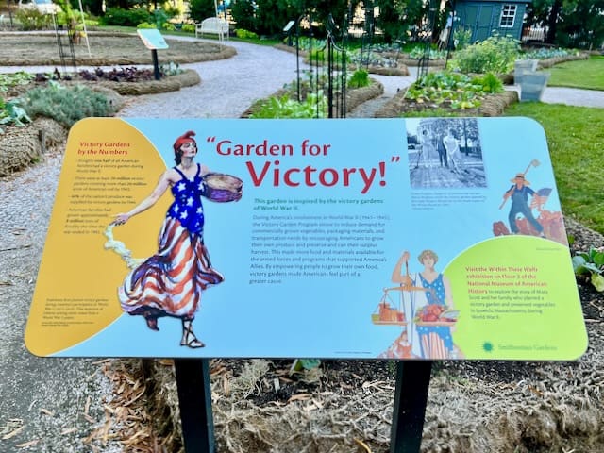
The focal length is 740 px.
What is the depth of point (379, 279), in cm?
128.7
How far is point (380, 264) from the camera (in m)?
1.294
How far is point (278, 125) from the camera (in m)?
1.410
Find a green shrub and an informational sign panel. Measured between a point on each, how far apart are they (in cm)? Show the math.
Green shrub: at (66, 103), depth ≈ 429.3 cm
Informational sign panel: at (309, 243), depth ≈ 131.0 cm
Difference across the image ≈ 156.6 cm
Depth difference = 429.3 - 131.0 = 298.3 cm
Straight-line distance = √(difference across the image² + depth difference²) = √(156.6² + 298.3²) = 336.9 cm
